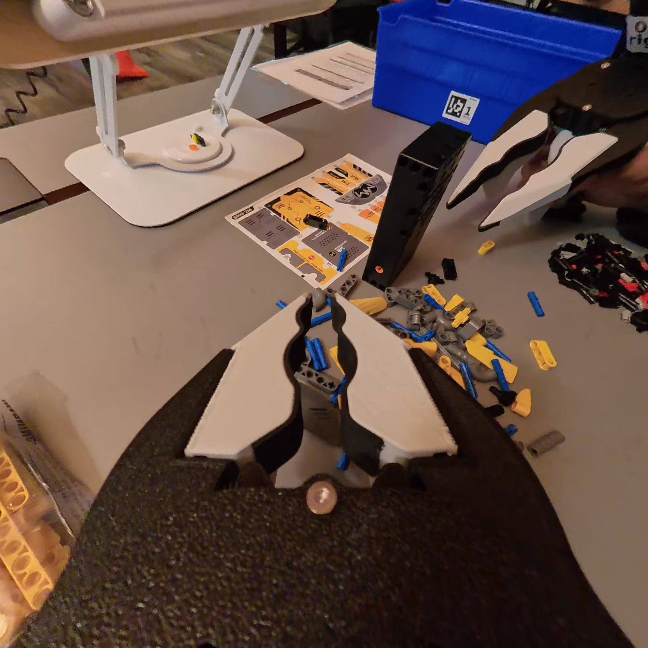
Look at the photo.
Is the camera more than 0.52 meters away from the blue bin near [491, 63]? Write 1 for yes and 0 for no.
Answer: 0
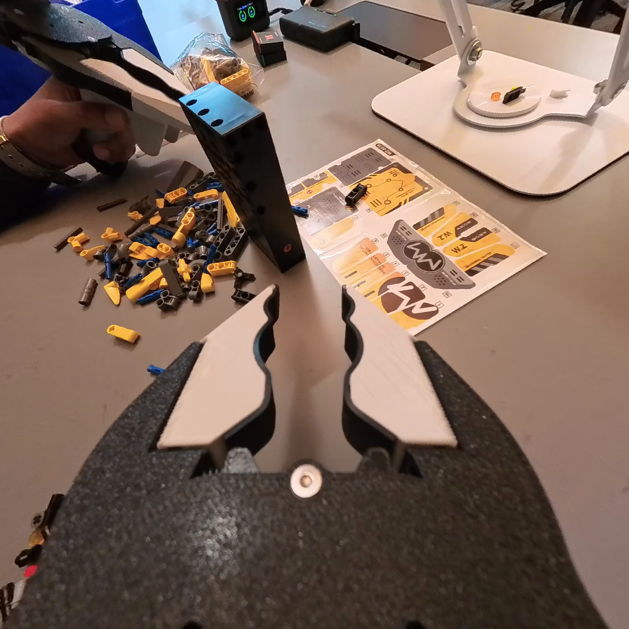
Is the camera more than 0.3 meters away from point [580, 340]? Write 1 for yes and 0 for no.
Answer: 0
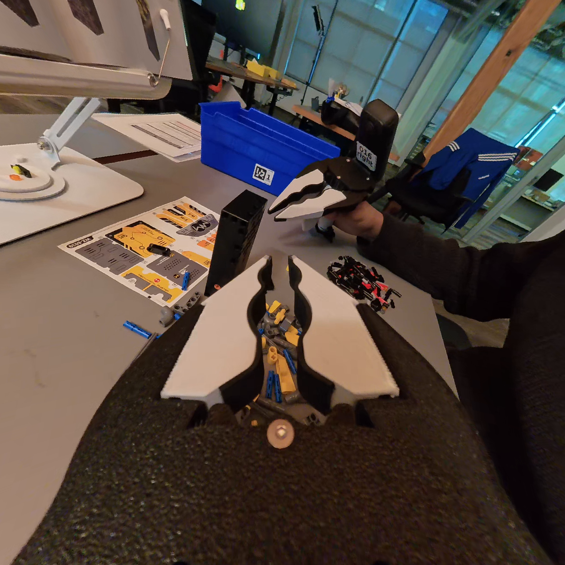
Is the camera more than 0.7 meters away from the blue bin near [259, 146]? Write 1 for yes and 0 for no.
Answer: 0
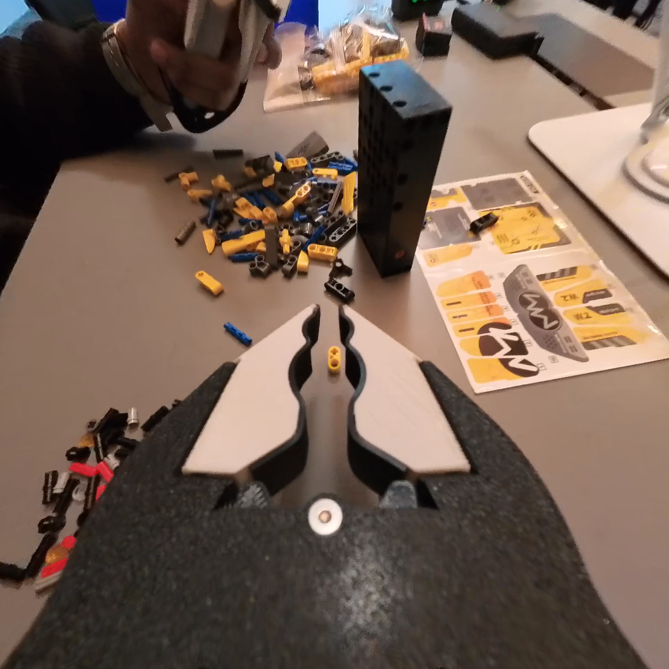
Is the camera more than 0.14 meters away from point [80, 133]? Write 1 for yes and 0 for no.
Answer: 1
